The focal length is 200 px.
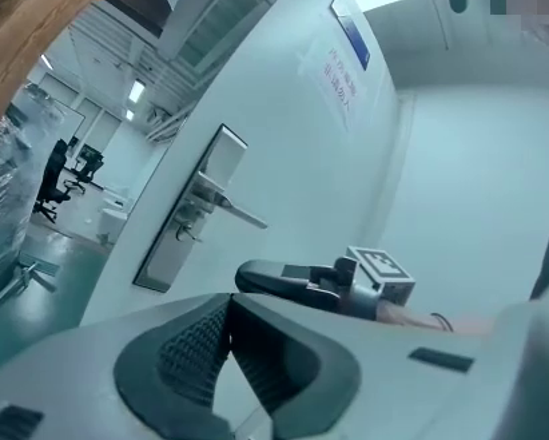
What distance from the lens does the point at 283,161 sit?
0.473 m

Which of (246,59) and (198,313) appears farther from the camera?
(246,59)

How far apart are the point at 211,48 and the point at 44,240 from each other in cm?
274.4

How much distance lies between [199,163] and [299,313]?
1.013 ft

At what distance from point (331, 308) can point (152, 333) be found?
0.183 metres

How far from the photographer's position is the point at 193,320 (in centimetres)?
7.6

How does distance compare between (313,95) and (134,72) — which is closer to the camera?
(313,95)

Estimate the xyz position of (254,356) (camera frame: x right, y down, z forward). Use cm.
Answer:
(-0.7, 6.7, 9.2)

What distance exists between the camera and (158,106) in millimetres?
3252

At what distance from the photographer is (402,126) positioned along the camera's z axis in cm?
100.3

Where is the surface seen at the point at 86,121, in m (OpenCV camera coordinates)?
(-3.889, -2.032, 2.737)

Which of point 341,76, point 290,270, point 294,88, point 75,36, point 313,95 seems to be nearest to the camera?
point 290,270

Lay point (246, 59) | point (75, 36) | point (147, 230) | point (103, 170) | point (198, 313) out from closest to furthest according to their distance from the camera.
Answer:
point (198, 313) < point (147, 230) < point (246, 59) < point (75, 36) < point (103, 170)

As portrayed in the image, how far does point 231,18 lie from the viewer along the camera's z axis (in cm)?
128.6

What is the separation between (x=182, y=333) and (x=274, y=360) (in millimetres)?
40

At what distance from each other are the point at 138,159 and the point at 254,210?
410.6 centimetres

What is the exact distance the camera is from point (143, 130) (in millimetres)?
3262

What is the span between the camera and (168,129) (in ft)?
10.517

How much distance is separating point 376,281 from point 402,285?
0.045 meters

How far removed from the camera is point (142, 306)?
326mm

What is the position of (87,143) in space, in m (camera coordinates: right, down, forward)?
(-3.838, -1.524, 2.856)

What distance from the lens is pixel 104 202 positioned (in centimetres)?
316.2
